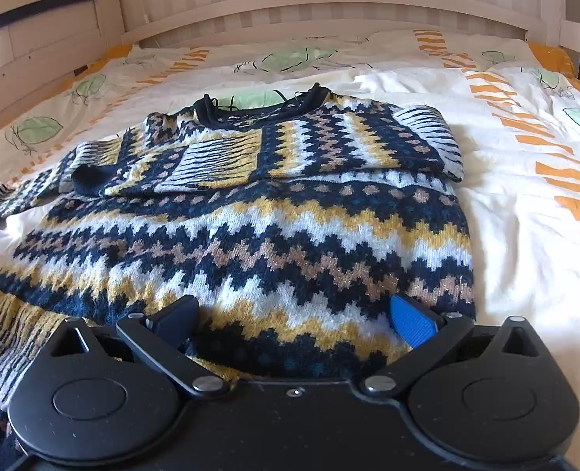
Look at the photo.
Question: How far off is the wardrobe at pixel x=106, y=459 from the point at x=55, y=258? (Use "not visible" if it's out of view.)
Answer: not visible

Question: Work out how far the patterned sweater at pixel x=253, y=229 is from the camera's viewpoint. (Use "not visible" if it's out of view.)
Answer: 16.0 cm

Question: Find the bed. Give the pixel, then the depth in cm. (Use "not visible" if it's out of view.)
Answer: x=519, y=225, 15.1 cm

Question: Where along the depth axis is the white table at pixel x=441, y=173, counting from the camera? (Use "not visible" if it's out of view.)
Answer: not visible

